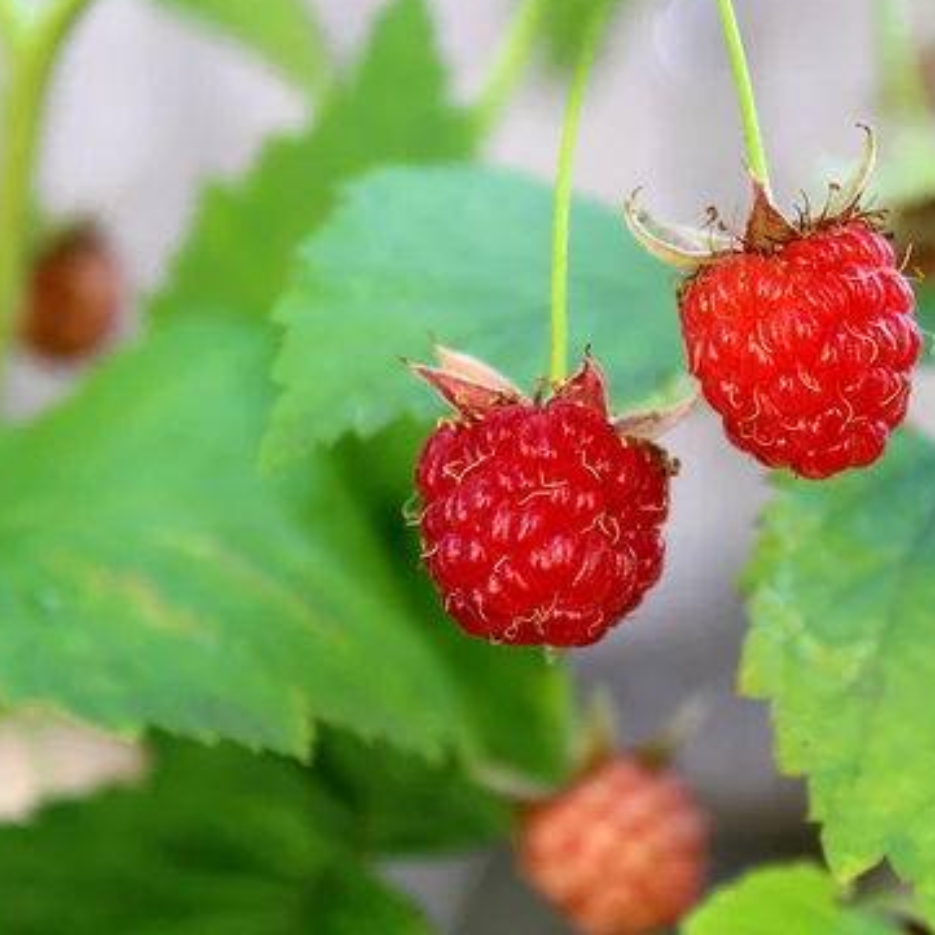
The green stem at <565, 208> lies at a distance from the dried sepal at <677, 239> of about 1 centimeter.
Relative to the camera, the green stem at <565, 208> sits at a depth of 17 centimeters.
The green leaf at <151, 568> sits 21 centimeters from the camera.
